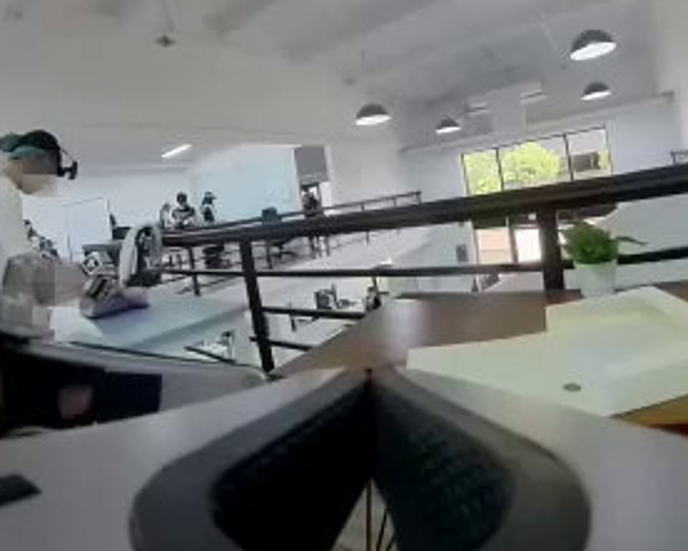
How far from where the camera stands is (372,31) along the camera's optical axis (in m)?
4.067

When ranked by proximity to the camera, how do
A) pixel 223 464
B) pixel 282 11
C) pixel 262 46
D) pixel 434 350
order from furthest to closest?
pixel 262 46, pixel 282 11, pixel 434 350, pixel 223 464

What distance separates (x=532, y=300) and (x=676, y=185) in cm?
48.0

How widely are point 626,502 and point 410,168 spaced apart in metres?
6.164

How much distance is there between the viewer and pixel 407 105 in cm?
575.3

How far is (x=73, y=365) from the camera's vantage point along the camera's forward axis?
0.123 metres

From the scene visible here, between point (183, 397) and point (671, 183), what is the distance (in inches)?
42.83

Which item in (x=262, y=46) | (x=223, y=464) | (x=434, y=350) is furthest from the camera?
(x=262, y=46)

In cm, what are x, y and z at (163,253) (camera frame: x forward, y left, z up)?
(236.2, 117.6, 11.3)

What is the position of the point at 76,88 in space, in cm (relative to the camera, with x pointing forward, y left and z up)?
(334.9, 301.3, 189.8)

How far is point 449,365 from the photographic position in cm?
69.3

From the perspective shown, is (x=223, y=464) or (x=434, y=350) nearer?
(x=223, y=464)

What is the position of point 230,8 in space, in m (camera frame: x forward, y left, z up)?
(3.522, 1.359, 2.964)

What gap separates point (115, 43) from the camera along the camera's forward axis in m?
3.448

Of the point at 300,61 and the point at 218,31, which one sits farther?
the point at 300,61

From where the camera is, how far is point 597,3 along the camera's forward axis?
3511 millimetres

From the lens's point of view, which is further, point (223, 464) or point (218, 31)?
point (218, 31)

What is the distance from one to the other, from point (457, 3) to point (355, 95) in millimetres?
2234

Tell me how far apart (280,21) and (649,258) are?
15.084 feet

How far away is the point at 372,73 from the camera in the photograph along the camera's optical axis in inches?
202.41

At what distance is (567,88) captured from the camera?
484.8cm

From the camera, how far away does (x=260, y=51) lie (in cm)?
444.1

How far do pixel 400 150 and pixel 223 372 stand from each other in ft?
20.079
